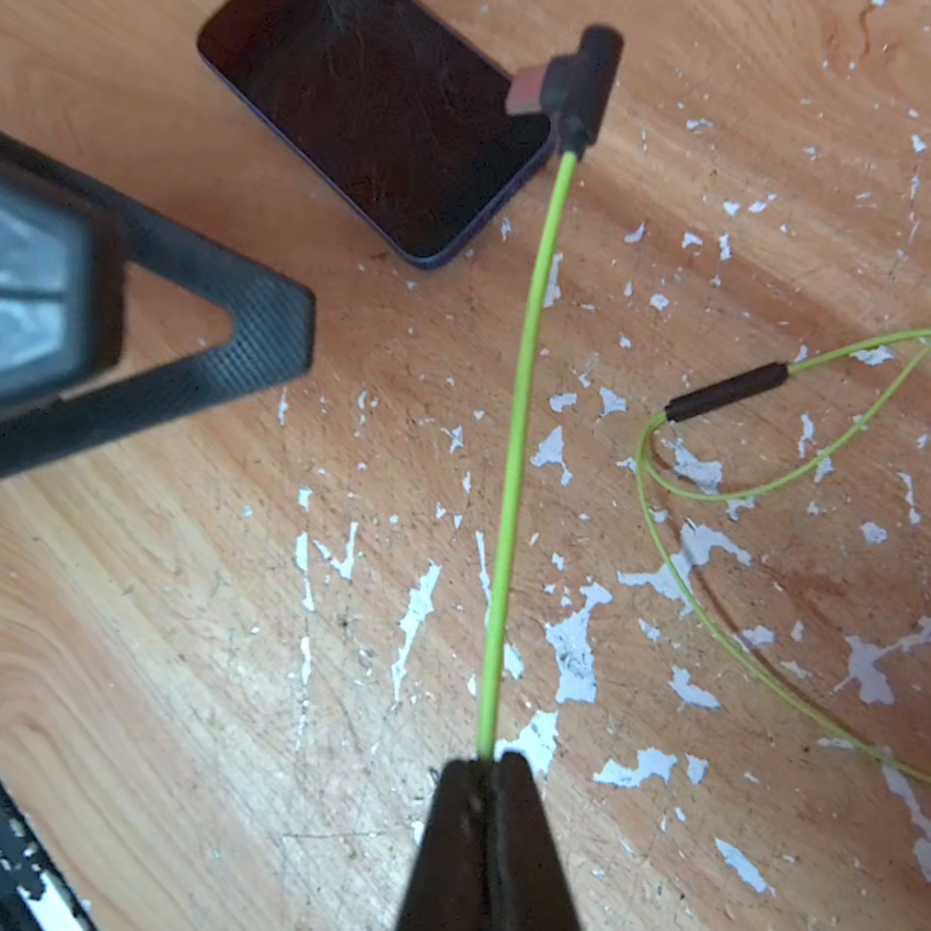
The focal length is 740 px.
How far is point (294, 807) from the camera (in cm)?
21.8
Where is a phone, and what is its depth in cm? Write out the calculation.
Position in the image: (360, 77)
Endpoints: (308, 162), (444, 24)
Span in the image = sqrt((444 - 308)^2 + (162 - 24)^2) = 194 px
Actual span: about 7.3 cm
Depth = focal length * actual span / span in the image = 740 * 7.3 / 194 = 27.8 cm
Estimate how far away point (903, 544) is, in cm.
20.7
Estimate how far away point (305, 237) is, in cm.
27.8
